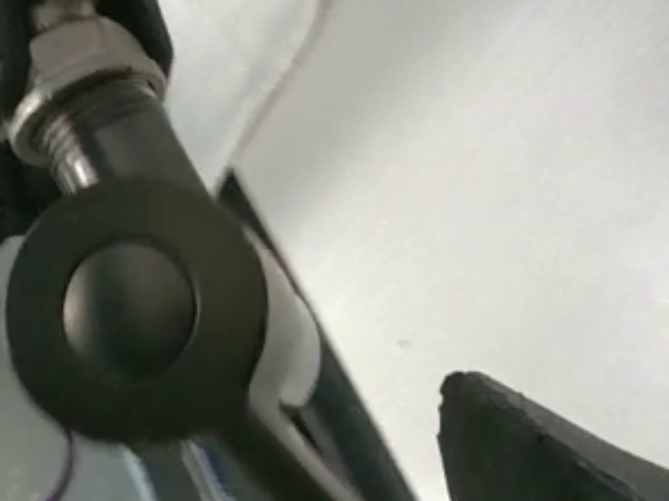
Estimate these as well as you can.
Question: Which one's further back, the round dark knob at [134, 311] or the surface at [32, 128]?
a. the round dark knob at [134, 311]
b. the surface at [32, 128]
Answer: b. the surface at [32, 128]

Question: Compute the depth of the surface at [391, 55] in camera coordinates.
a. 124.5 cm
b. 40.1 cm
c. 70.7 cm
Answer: b. 40.1 cm

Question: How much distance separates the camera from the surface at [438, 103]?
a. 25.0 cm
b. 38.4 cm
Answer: b. 38.4 cm

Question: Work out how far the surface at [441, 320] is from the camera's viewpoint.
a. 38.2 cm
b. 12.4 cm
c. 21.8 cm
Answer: a. 38.2 cm

